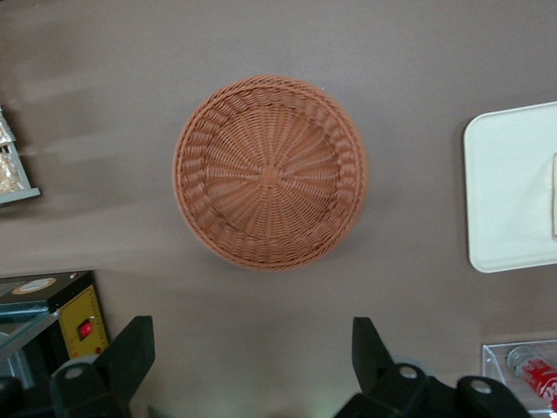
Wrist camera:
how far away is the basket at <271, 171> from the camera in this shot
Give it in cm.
It's 55.0 centimetres away.

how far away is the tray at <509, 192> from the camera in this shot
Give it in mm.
I'd say 552 millimetres.

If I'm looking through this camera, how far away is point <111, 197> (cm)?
Roughly 58.3 centimetres.

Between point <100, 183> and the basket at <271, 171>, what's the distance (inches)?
roughly 11.7 inches

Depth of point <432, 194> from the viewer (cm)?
Its depth is about 56.0 centimetres.

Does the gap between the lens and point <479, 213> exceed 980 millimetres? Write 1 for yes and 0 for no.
0

